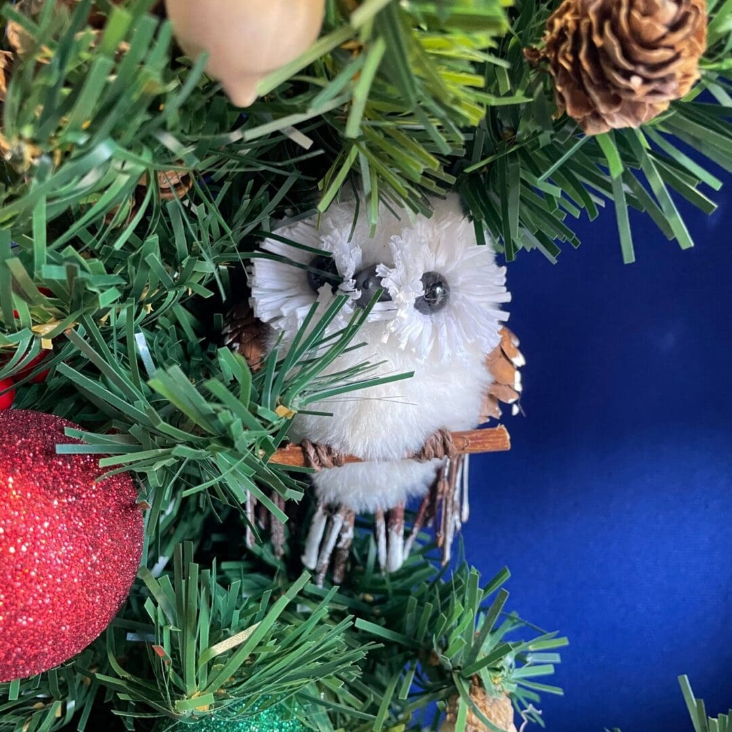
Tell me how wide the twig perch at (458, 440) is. approx. 0.006 m
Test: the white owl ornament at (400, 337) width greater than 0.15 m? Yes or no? no
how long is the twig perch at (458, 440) approx. 0.066 m
